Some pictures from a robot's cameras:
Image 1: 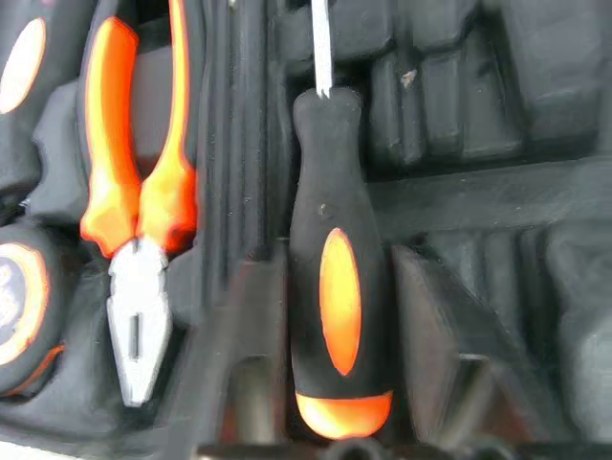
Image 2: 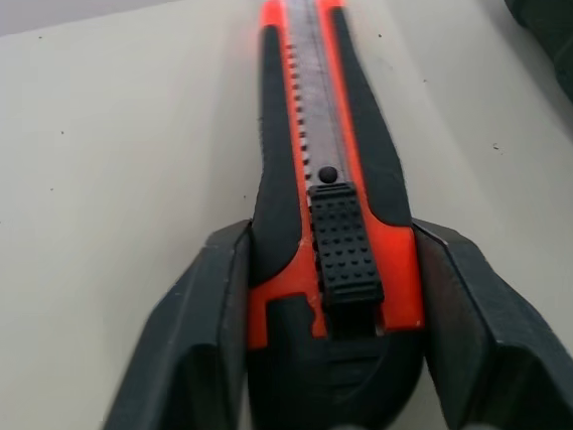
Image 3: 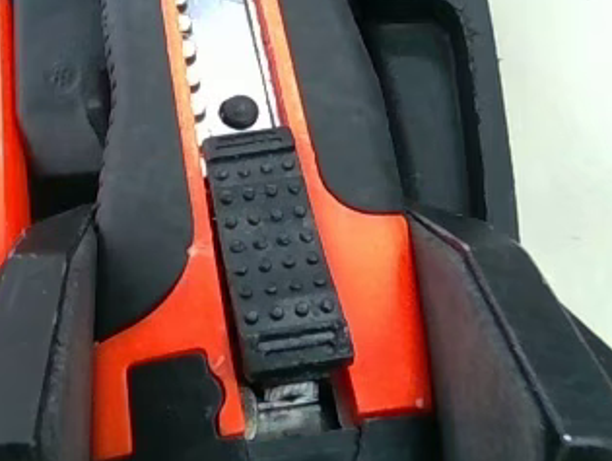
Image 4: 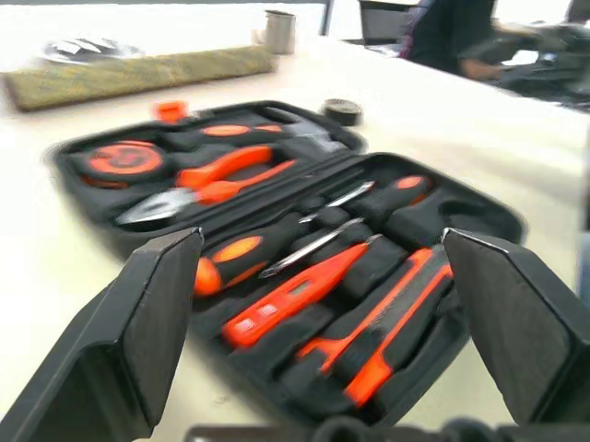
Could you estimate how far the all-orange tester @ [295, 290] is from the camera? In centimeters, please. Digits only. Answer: 19.5
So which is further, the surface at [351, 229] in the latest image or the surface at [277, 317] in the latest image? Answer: surface at [351, 229] in the latest image
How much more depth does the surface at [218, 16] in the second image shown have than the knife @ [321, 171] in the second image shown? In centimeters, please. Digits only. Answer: 4.6
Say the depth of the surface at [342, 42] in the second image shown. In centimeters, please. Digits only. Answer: 12.7
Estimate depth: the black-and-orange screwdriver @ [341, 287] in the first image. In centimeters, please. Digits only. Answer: 8.0
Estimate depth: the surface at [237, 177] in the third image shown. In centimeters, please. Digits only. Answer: 8.9
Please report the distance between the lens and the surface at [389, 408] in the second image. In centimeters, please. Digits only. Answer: 7.4
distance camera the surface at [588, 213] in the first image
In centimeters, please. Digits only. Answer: 9.6
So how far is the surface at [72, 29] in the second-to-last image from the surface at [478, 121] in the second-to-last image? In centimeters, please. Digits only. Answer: 6.5
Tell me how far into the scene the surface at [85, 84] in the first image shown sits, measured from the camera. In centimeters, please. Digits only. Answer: 14.1
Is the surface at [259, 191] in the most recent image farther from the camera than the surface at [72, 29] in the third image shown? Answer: Yes.
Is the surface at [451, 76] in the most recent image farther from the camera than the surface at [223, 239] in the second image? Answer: Yes.
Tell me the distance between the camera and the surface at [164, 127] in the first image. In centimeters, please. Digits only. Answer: 13.3
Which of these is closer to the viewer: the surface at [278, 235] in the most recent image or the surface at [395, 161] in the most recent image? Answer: surface at [278, 235] in the most recent image
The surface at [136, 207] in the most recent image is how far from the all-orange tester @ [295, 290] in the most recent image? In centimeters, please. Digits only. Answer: 11.9
